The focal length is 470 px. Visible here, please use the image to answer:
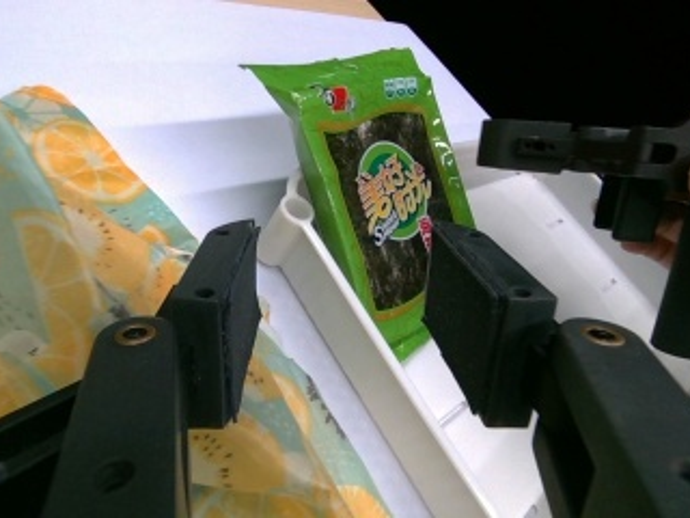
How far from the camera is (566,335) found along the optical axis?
74mm

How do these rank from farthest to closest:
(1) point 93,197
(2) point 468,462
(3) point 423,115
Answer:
1. (3) point 423,115
2. (2) point 468,462
3. (1) point 93,197

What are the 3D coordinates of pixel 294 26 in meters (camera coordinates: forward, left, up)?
(0.385, 0.043, 0.192)

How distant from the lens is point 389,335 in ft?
0.738

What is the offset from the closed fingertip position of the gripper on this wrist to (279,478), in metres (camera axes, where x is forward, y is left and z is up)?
(0.005, 0.019, -0.049)

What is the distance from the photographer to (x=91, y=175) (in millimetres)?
195

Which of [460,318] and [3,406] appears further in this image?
[3,406]

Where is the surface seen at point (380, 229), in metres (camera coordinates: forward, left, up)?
(0.226, -0.017, 0.014)

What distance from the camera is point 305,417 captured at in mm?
169

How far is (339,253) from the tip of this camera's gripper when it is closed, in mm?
98

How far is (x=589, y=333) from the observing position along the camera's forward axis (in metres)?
0.075

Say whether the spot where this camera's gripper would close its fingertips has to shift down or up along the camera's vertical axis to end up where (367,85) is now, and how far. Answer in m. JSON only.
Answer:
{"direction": "up", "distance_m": 0.091}

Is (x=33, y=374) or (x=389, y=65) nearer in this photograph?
(x=33, y=374)

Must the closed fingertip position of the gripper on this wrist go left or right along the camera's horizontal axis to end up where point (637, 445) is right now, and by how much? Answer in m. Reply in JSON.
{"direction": "right", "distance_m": 0.031}

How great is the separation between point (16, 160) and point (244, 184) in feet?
0.528

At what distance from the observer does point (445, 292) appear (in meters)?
0.100

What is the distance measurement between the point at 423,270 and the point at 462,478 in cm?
10.2

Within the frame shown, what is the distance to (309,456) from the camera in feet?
0.416

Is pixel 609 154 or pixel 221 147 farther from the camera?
pixel 221 147

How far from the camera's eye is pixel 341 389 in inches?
8.27

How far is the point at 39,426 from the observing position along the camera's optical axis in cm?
6.3

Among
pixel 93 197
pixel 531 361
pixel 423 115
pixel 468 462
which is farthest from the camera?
pixel 423 115

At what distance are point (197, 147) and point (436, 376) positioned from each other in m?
0.177

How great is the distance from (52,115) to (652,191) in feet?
0.896

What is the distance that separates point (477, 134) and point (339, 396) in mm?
307

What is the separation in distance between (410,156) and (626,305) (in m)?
0.254

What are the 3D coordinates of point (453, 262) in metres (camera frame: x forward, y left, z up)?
(0.096, -0.022, -0.001)
